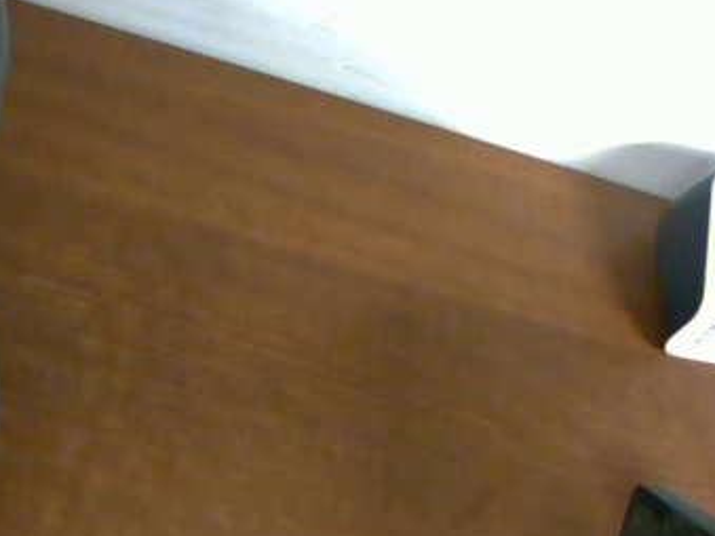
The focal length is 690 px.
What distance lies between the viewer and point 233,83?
53.8 centimetres

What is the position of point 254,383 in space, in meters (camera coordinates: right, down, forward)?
(-0.066, 0.073, 0.432)

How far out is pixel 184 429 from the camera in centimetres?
40.6

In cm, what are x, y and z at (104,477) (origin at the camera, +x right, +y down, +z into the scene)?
(-14.7, 12.2, 38.1)

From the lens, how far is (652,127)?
54.3 centimetres

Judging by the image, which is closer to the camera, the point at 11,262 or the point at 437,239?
the point at 11,262

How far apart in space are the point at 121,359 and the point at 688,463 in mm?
390

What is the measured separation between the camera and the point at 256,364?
438mm

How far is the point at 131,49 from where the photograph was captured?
52.8cm

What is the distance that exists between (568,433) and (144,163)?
0.350m

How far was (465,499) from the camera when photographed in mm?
434

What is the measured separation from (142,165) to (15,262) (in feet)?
0.369

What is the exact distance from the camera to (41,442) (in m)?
0.380

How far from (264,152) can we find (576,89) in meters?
0.234

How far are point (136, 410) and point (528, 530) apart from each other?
0.839ft

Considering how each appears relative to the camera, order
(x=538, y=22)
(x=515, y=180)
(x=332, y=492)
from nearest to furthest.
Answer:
(x=332, y=492)
(x=538, y=22)
(x=515, y=180)

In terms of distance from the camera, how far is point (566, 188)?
1.895ft

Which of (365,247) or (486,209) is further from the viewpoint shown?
(486,209)

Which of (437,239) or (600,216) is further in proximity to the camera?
(600,216)

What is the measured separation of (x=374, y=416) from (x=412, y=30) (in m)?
0.274

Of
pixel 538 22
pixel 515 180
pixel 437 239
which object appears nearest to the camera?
pixel 538 22

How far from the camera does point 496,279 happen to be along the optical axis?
51.8 cm

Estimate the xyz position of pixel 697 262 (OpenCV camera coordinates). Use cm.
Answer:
(23.4, -0.3, 49.9)
